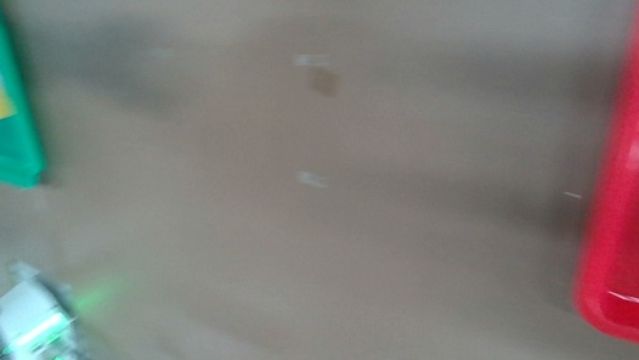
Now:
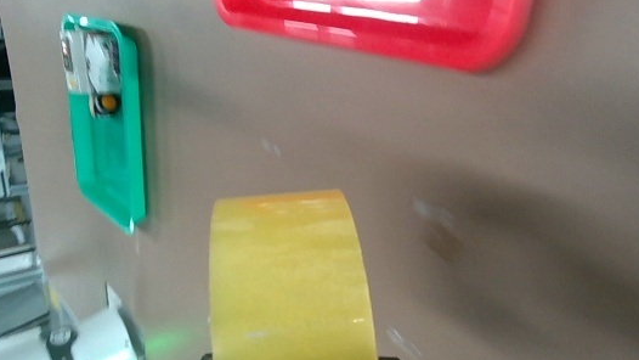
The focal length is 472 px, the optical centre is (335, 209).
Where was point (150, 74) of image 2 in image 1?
[17, 18]
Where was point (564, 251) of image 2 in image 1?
[407, 55]
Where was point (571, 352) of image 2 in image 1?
[428, 129]
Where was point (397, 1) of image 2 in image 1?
out of view
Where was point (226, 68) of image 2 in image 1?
out of view
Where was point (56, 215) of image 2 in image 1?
out of view
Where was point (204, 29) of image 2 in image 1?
out of view
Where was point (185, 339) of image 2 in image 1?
[116, 275]
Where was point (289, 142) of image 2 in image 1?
[180, 41]
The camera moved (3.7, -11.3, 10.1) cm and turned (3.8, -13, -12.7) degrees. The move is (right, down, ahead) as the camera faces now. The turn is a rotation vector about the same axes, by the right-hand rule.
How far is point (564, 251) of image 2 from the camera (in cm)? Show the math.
Match in image 1: (407, 55)
Lens distortion: small
Corrected for the turn = (407, 55) rotated by (-3.8, 13, 12.7) degrees = (551, 112)
Disparity in y = 112 − 251 = -139 px
Pixels from centre = 112 − 209 = -97 px
Depth = (focal length × move down − pixels from centre × move ahead) ÷ disparity = (472 × (-11.3) − (-97) × 10.1) ÷ (-139) = (-5333.6 − (-979.7)) ÷ (-139) = -4353.9 ÷ (-139) = 31.3 cm
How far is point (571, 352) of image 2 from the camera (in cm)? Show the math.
Match in image 1: (428, 129)
Lens distortion: small
Corrected for the turn = (428, 129) rotated by (-3.8, 13, 12.7) degrees = (558, 192)
Disparity in y = 192 − 352 = -160 px
Pixels from centre = 192 − 209 = -17 px
Depth = (focal length × move down − pixels from centre × move ahead) ÷ disparity = (472 × (-11.3) − (-17) × 10.1) ÷ (-160) = (-5333.6 − (-171.7)) ÷ (-160) = -5161.9 ÷ (-160) = 32.3 cm
